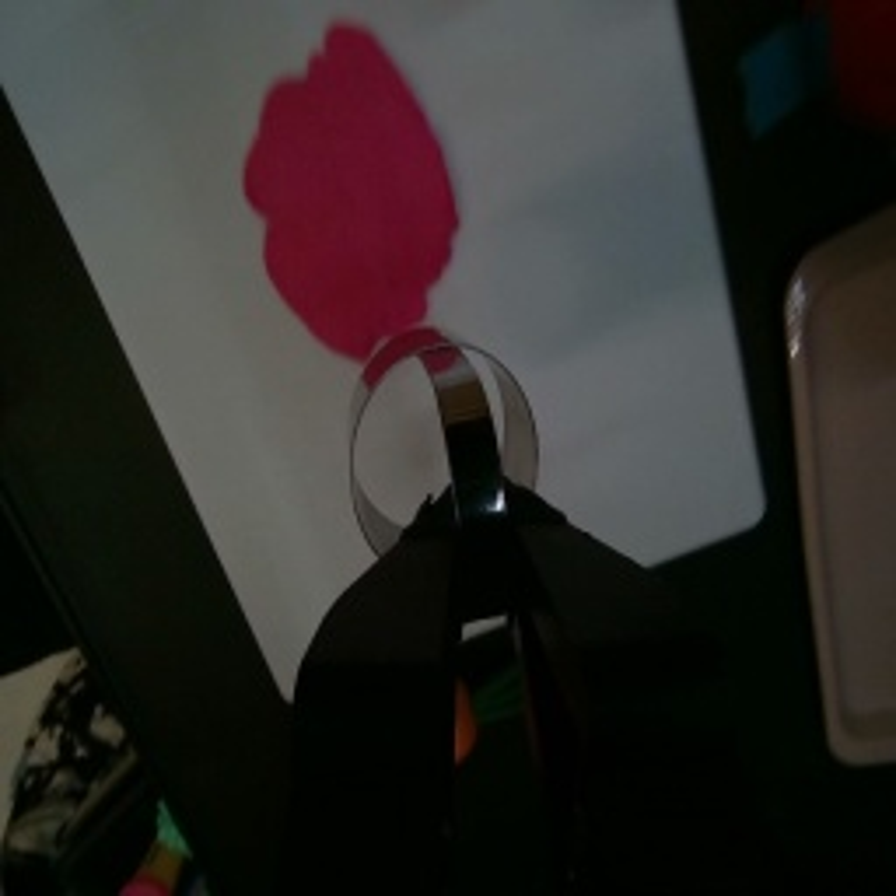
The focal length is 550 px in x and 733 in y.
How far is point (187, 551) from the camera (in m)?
0.293
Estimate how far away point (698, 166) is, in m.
0.229
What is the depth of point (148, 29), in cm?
23.2
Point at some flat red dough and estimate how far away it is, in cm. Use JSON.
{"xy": [355, 180], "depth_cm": 23.9}
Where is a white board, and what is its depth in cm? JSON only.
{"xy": [593, 250], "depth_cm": 24.0}
